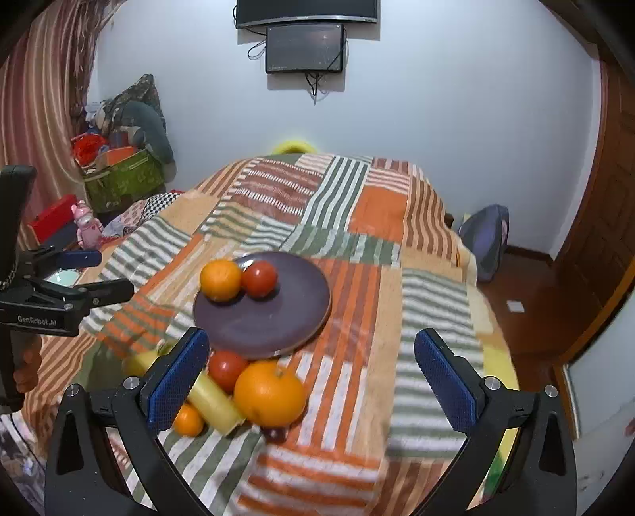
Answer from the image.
The physical width of the tomato comes out to 53 mm.
Comparing the bag with the tomato, the object at greater depth is the bag.
The camera is separated from the purple plate by 317 mm.
